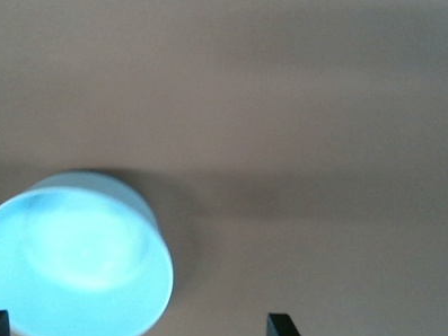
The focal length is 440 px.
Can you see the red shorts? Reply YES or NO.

NO

